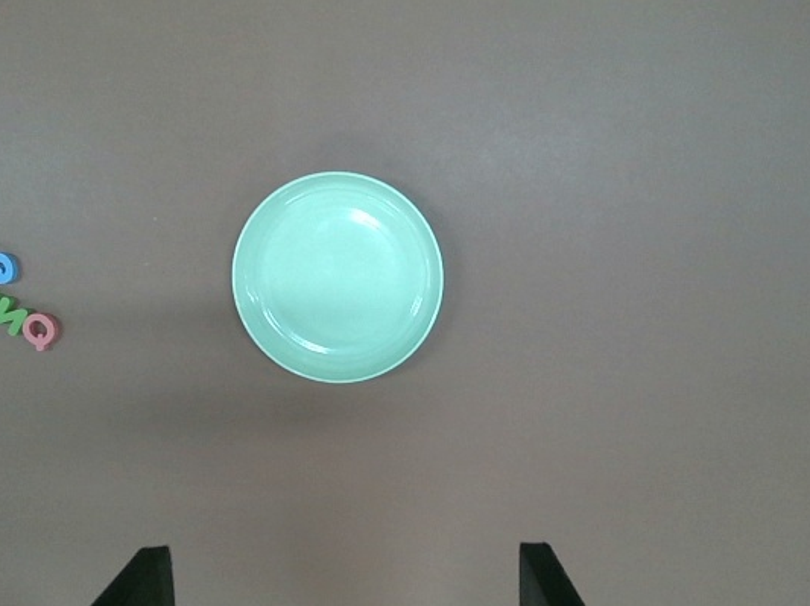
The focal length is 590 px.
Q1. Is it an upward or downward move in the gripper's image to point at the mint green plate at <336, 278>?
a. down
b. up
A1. b

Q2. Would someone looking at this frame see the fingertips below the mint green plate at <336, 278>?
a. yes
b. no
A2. a

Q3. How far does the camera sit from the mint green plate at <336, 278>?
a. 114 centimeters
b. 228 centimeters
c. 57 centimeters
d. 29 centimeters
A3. c

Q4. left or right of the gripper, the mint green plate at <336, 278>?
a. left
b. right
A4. a

